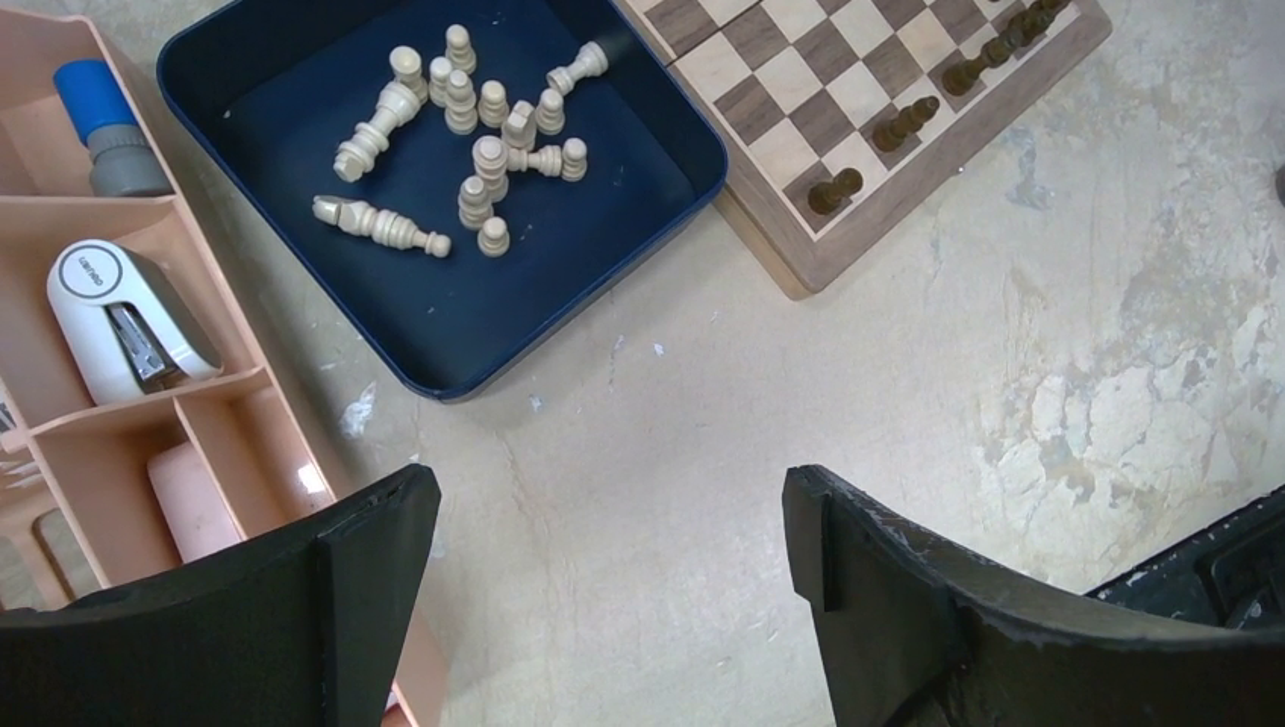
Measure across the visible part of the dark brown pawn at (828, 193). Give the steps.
True span ≈ 3.2 cm
Endpoints: (811, 208), (857, 171)
Apparent span = √((857 - 811)² + (208 - 171)²) = 59 px
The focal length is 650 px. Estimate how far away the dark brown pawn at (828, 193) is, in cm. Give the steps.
Distance from the camera = focal length × true span / apparent span = 650 × 3.2 / 59 = 35.3 cm
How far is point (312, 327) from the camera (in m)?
0.313
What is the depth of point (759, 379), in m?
0.363
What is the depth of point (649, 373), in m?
0.349
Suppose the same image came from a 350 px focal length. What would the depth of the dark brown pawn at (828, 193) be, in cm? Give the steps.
Distance from the camera = focal length × true span / apparent span = 350 × 3.2 / 59 = 19.0 cm
